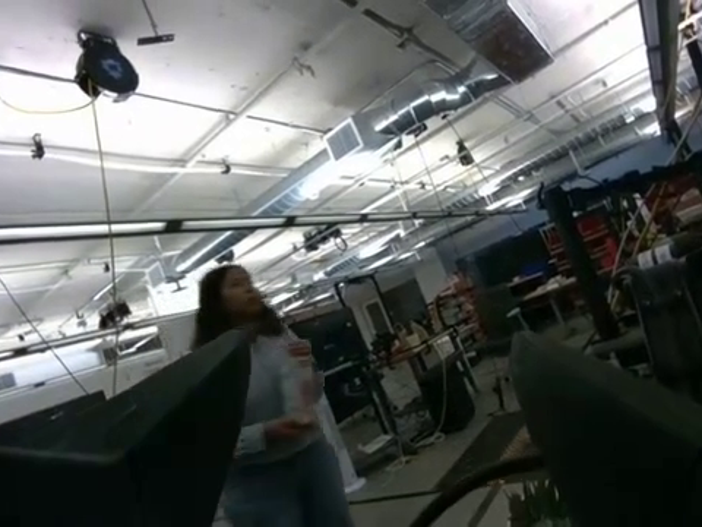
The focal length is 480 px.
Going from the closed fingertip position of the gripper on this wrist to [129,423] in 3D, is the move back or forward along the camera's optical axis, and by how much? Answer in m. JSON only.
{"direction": "back", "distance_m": 0.048}

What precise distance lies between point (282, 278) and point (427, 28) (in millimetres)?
2965

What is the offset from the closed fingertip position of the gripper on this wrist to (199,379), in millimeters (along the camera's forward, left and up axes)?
(-33, 32, 1)

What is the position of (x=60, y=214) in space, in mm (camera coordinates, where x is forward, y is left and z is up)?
(3607, 2261, 381)

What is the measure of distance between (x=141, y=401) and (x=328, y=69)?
3474 mm

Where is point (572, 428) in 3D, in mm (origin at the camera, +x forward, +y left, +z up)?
(83, -39, -29)

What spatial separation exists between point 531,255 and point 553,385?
518.4 cm

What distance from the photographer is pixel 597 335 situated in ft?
3.899

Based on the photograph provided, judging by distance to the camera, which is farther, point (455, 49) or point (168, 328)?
point (168, 328)

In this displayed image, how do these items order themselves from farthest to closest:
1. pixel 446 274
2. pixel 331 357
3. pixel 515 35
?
pixel 446 274, pixel 331 357, pixel 515 35

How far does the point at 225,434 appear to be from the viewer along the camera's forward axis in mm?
88

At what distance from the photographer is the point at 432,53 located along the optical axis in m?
3.511

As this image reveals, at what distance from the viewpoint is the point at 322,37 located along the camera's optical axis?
2.945m

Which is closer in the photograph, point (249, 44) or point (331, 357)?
point (249, 44)

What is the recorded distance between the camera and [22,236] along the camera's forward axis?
2820 mm

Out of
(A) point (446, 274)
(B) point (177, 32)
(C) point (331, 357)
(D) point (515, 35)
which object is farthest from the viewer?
(A) point (446, 274)

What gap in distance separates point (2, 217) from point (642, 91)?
5.697 metres

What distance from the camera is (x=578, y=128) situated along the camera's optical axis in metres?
4.877

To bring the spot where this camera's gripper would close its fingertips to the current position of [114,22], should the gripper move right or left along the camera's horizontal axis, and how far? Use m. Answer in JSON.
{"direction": "left", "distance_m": 1.177}

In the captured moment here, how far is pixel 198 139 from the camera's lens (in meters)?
3.473

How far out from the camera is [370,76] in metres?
3.542

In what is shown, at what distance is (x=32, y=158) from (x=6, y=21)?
3.526ft

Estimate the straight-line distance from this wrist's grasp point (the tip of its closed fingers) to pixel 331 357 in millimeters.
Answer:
4298

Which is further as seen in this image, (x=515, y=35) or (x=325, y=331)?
(x=325, y=331)

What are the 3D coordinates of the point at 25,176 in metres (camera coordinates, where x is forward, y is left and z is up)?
(3.055, 2.154, 0.575)

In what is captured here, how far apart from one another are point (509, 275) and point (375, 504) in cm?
270.2

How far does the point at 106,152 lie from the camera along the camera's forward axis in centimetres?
319.8
